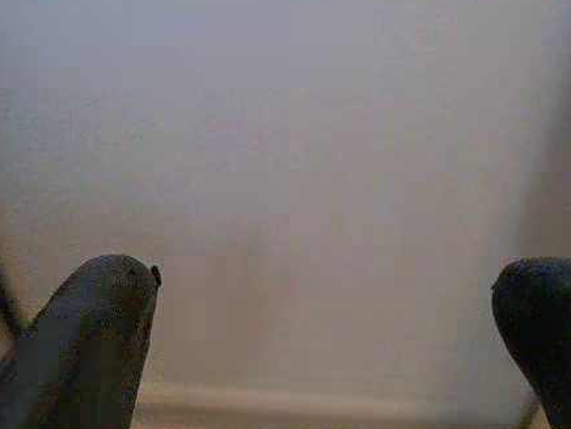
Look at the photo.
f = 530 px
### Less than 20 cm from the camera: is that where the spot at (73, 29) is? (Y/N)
N

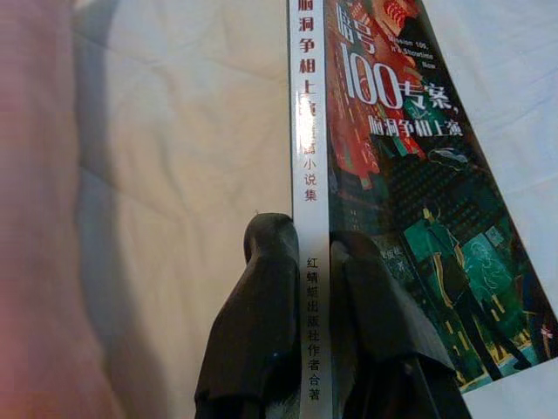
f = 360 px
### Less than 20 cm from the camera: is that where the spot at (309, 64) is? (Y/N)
Y

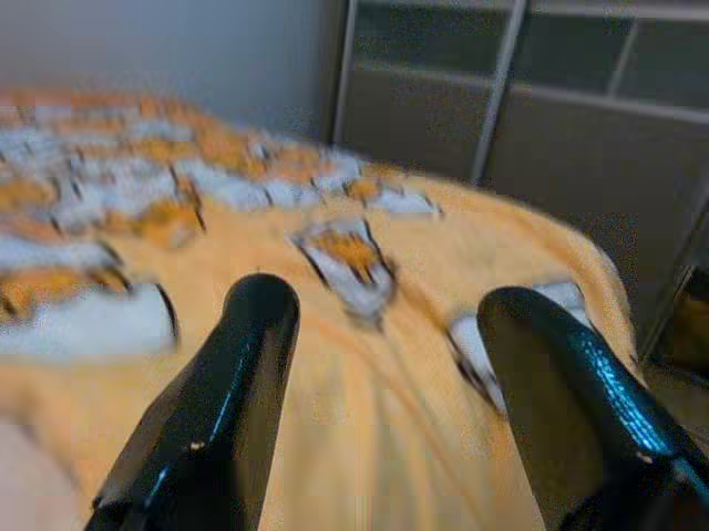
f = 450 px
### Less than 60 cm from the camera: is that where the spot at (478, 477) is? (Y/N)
Y

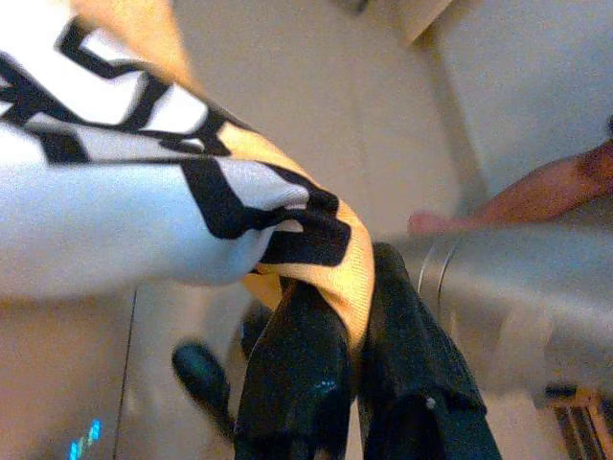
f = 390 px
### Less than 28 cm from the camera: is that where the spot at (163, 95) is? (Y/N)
Y

